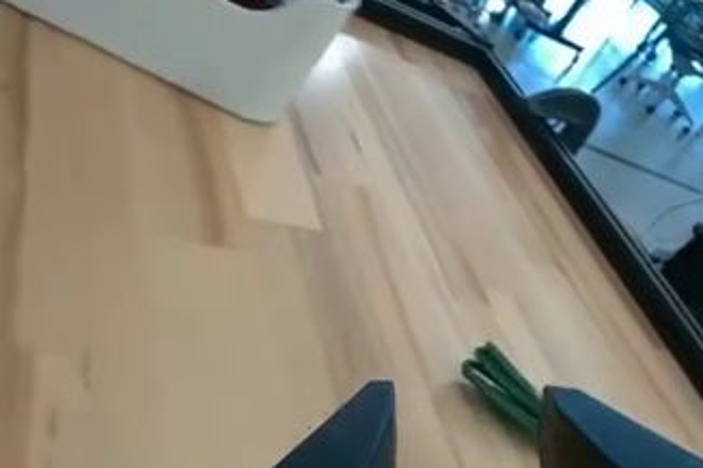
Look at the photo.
side offset from the gripper to the white bin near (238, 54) (mm; use signs: + is left) ... 97
the white bin depth estimate (mm) ... 350
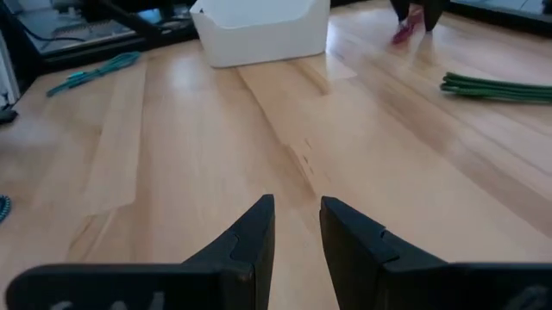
side offset from the gripper to the white bin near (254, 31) (mm; positive means left) ... 38
the white bin depth estimate (mm) ... 377
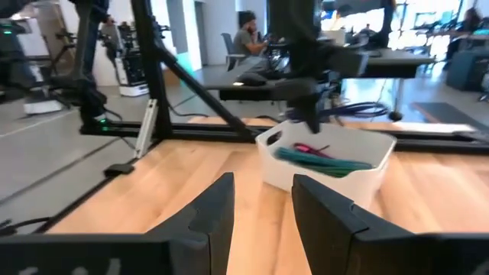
side offset from the gripper to the white bin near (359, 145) (mm; use signs: + is left) ... -194
the white bin depth estimate (mm) ... 434
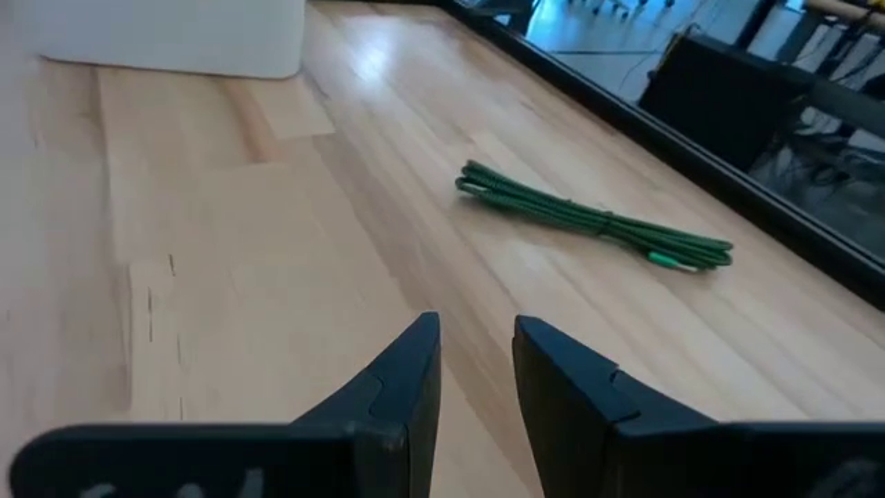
side offset from the gripper to the white bin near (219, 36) (mm; positive means left) ... 164
the white bin depth estimate (mm) ... 309
